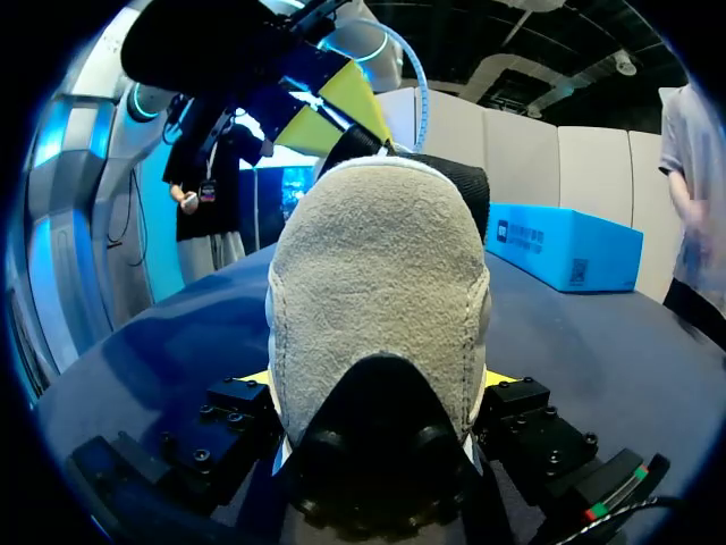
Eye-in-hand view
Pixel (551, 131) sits 151.3 centimetres from the camera.
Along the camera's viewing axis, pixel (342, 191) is 6.8 centimetres out.
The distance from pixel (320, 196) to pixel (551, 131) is 262.9 centimetres.
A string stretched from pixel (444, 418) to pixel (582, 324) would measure 28.9 centimetres.
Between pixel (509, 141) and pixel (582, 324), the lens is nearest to pixel (582, 324).
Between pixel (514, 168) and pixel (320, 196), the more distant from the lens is pixel (514, 168).
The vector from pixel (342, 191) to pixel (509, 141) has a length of 228.3 centimetres.
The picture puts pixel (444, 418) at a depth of 5.5 centimetres.
